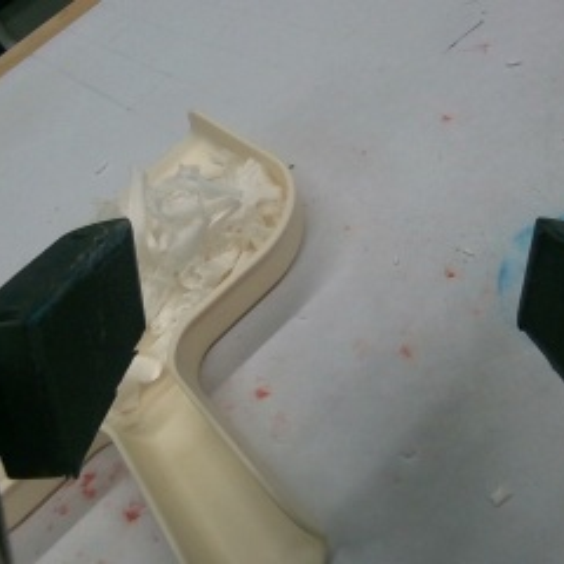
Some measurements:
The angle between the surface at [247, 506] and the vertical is 89°.
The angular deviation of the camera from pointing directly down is 40°.
